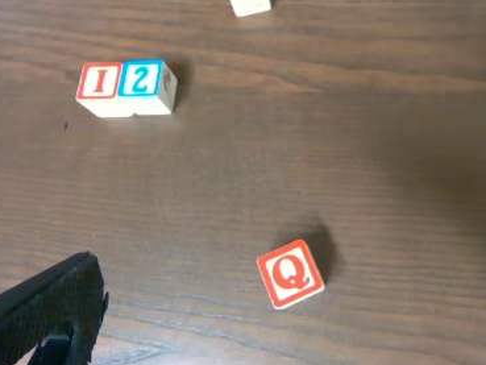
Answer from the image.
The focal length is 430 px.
Can you tell me the distance from the gripper's fingers to the pale block seen at (99, 99)? 253 millimeters.
